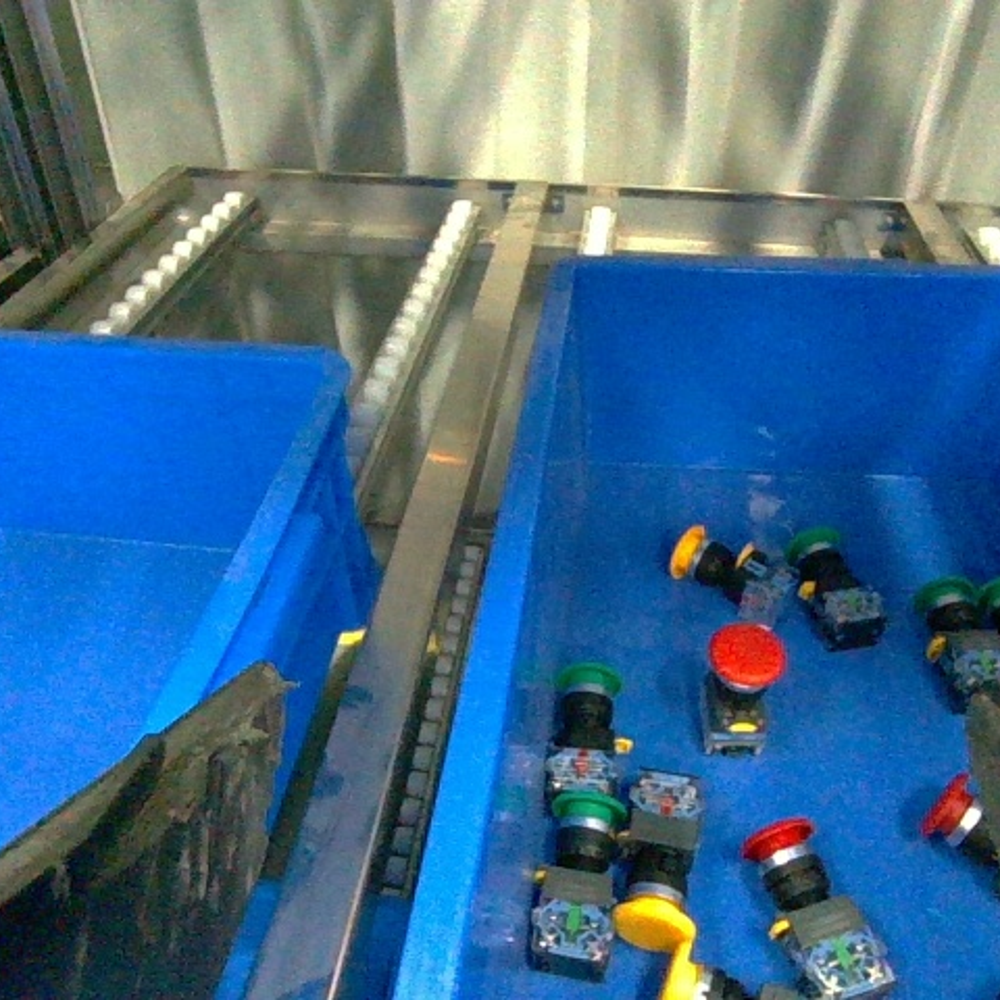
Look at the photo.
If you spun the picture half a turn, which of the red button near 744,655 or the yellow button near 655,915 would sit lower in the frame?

the red button

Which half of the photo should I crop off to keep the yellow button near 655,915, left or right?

left

